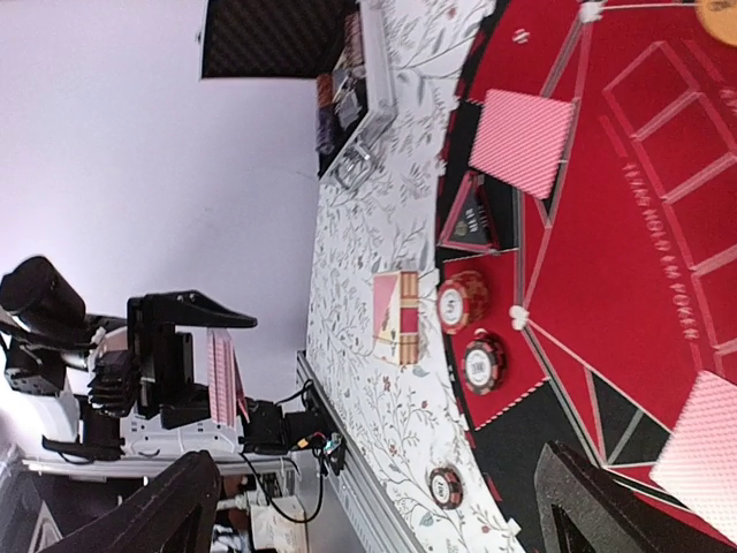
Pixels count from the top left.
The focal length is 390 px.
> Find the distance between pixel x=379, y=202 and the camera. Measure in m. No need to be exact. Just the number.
0.46
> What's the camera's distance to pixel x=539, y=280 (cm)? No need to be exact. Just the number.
23
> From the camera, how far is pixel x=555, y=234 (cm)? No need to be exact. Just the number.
22
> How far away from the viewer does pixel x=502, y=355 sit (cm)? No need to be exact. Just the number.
26
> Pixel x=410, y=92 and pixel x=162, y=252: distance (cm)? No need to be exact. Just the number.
55
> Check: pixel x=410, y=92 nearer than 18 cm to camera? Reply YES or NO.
NO.
